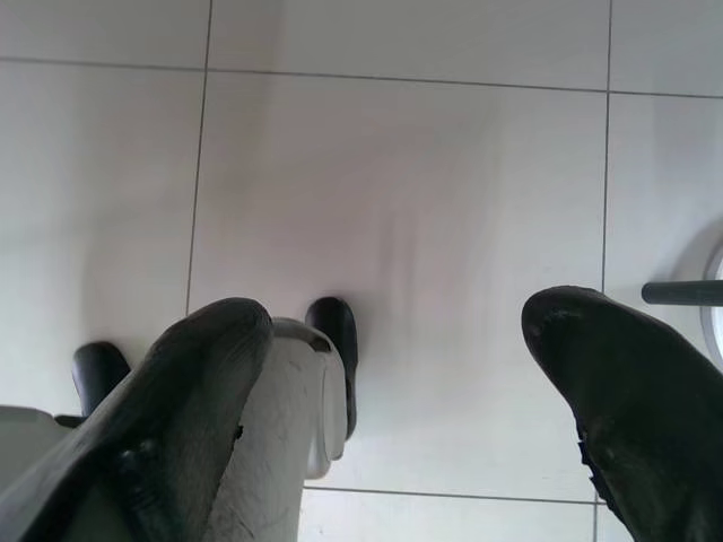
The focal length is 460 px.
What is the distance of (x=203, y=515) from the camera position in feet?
0.232

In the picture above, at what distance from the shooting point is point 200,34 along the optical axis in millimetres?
599

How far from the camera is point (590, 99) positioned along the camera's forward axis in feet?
1.974

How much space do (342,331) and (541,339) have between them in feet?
1.531

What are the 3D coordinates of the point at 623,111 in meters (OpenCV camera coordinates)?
(0.348, -0.204, 0.601)

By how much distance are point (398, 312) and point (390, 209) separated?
0.133 m

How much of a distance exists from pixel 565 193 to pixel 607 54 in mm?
193

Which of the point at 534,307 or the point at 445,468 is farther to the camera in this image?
the point at 445,468

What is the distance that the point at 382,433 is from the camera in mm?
581

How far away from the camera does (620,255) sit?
0.584m

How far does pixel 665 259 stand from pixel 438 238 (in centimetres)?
29.6

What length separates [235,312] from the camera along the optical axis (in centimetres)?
8.8

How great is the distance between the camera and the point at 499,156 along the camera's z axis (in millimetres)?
595

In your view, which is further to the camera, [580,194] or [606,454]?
[580,194]

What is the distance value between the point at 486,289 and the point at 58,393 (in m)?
0.559

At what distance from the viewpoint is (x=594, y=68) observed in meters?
0.595

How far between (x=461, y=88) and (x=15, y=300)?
64.1cm

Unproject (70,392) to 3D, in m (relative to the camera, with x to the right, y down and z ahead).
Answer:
(-0.368, 0.162, 0.570)

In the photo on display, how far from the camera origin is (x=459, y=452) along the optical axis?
0.584 meters

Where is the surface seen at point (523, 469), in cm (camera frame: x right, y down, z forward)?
(20.9, 26.5, 58.4)

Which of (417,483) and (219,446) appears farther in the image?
(417,483)
